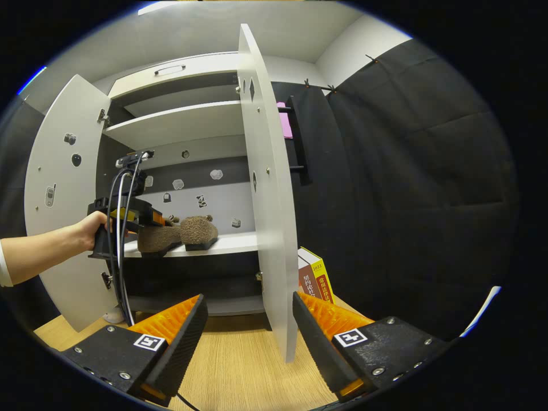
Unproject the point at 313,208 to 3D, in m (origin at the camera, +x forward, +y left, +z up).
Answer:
(0.896, -0.197, -0.014)

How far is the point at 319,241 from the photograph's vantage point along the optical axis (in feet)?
2.924

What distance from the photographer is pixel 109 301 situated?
29.3 centimetres

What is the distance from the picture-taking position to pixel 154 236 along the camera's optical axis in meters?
0.355

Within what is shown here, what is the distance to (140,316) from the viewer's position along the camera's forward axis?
0.418 metres

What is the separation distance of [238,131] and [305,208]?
511 millimetres

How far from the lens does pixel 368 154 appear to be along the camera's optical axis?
0.815 meters

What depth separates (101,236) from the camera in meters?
0.218

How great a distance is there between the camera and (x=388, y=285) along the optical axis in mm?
687

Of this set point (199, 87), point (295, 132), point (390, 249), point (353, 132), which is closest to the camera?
point (295, 132)

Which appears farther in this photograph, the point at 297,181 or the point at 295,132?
the point at 297,181

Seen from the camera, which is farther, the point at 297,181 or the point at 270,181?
the point at 297,181

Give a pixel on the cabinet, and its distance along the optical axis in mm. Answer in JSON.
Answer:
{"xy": [176, 123], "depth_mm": 481}

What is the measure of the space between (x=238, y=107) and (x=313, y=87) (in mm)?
833

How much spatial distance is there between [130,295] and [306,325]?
642 mm

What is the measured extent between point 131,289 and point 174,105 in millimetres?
847

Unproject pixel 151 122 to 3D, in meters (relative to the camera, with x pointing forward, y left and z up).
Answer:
(0.423, 0.375, 0.310)

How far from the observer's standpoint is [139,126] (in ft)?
1.368
